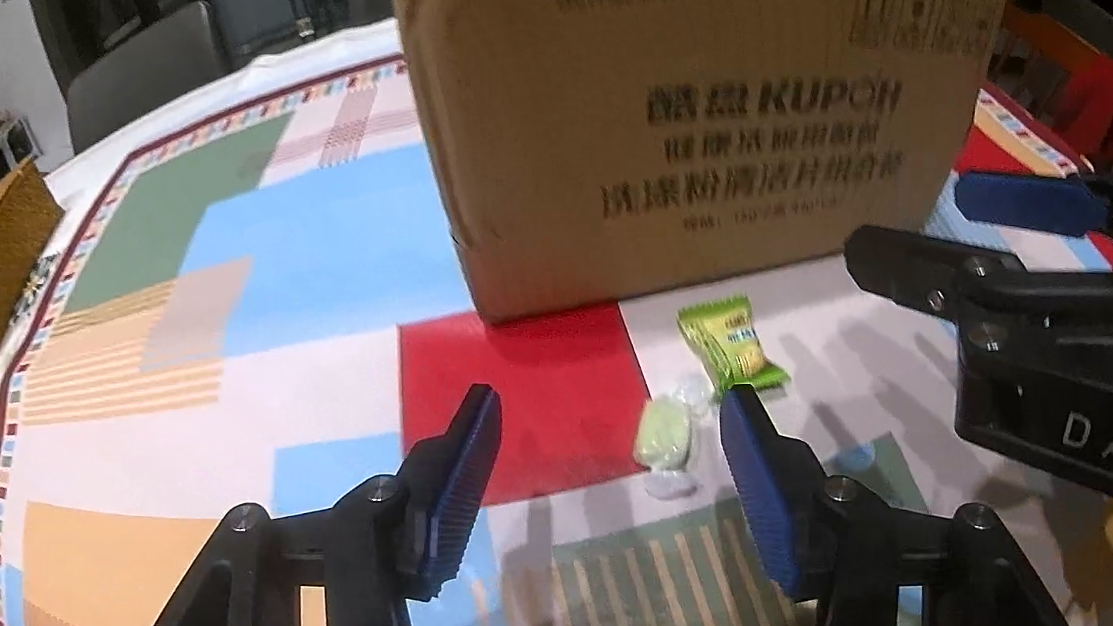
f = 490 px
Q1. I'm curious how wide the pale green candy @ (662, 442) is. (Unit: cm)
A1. Approx. 1.8 centimetres.

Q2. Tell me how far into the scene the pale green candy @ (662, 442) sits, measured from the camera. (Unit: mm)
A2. Approx. 159 millimetres.

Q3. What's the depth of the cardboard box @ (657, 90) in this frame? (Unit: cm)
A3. Approx. 13.9 centimetres.

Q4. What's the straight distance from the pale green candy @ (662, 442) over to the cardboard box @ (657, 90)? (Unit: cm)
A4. Approx. 11.3 centimetres.

